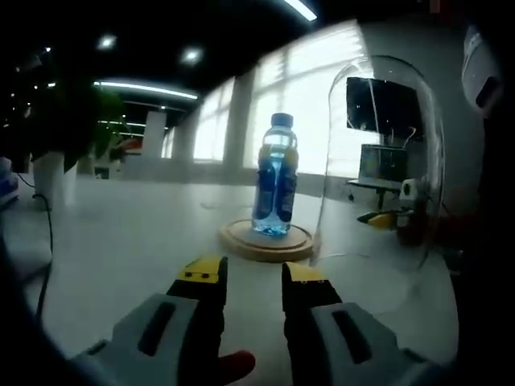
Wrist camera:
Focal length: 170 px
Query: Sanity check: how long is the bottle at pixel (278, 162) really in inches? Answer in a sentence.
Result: Based on the photo, the length of the bottle at pixel (278, 162) is estimated at 8.1 inches.
